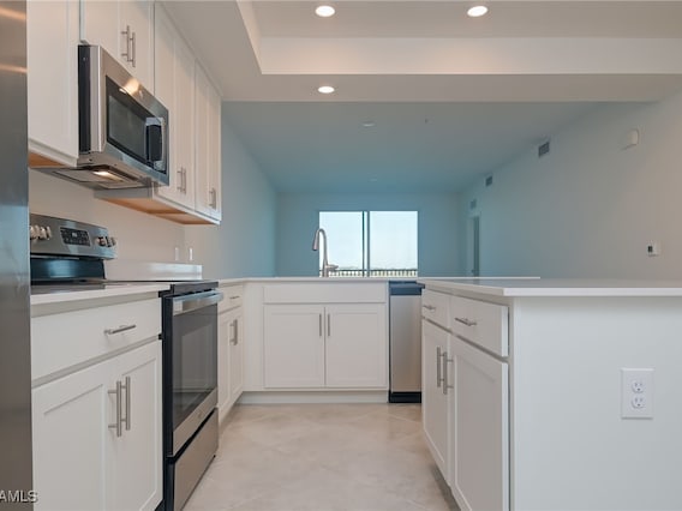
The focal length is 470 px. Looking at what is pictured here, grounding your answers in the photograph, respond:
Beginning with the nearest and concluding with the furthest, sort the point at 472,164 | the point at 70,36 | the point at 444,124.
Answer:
the point at 70,36
the point at 444,124
the point at 472,164

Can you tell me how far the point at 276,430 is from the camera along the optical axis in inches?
115

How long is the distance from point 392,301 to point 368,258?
6.61 metres

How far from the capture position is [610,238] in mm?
4247

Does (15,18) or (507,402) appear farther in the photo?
(507,402)

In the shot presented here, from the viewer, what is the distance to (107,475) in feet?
4.33

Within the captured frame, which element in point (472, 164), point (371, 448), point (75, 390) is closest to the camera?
point (75, 390)

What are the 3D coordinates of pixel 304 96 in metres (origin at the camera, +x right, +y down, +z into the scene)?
(-0.26, -1.14, 3.37)

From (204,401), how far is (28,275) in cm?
155

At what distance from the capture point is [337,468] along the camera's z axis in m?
2.34

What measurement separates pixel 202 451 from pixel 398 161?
17.3ft

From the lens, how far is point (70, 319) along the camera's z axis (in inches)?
45.1

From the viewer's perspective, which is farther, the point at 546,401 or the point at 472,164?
the point at 472,164

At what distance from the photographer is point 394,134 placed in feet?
17.5

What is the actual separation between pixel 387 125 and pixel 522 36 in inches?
83.4

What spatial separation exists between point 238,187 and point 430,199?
558 centimetres

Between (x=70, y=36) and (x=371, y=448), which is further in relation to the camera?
(x=371, y=448)

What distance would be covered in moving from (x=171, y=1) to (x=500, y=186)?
236 inches

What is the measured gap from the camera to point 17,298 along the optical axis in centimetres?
73

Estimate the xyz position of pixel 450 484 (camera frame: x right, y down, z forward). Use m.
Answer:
(0.42, 0.88, 1.81)

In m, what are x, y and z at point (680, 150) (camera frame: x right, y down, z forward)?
(2.41, -0.75, 3.36)

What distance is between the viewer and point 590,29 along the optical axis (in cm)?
284

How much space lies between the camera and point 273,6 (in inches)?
102
